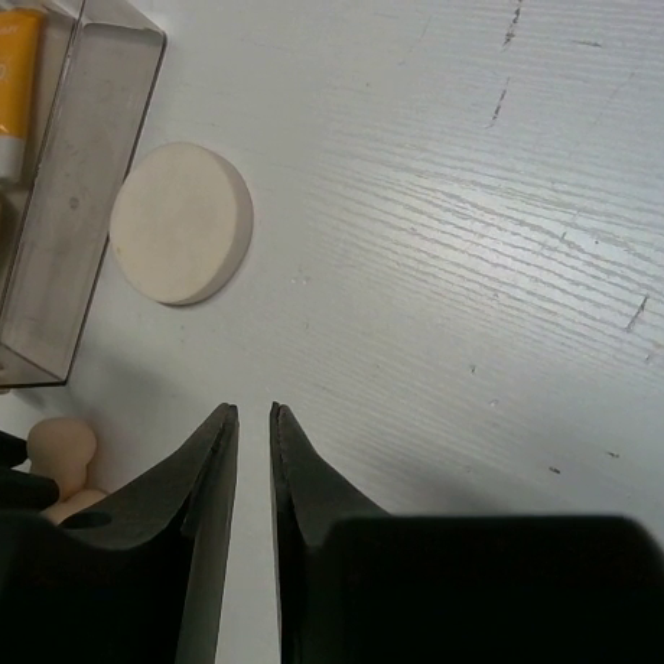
Query: Gripper shoves the tube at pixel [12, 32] sideways, camera view: which way does it go, left or right?
Result: Left.
Query: A pointer held at the tube should indicate the white oval compact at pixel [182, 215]. Which way in the image does it aim horizontally, left or right?
Result: Right.
Query: Measuring the white oval compact's sideways offset from the gripper along the camera's left-to-right axis, is it negative or positive?
Result: Negative.
